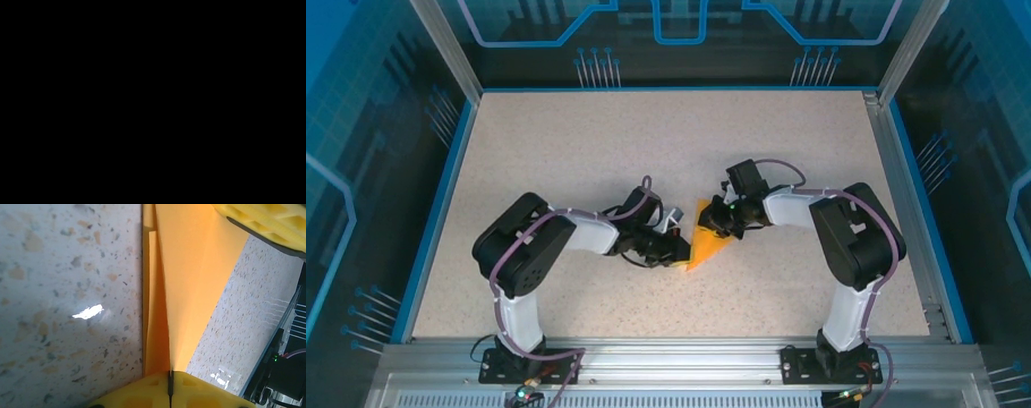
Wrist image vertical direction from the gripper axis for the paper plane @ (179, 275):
Up.
